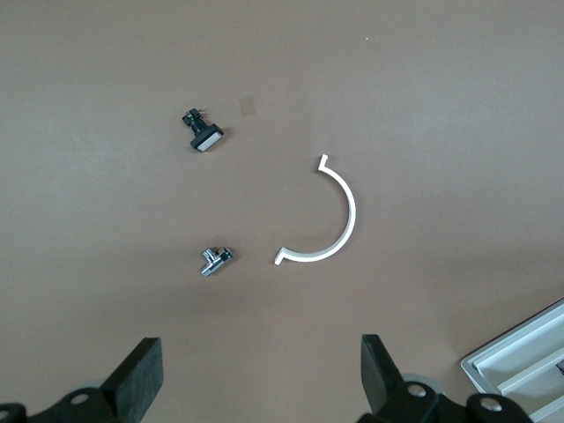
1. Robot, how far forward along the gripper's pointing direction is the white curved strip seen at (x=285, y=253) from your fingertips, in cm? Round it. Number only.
40
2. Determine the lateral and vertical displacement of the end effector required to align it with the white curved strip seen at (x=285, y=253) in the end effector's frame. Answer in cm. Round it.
1 to the right and 4 down
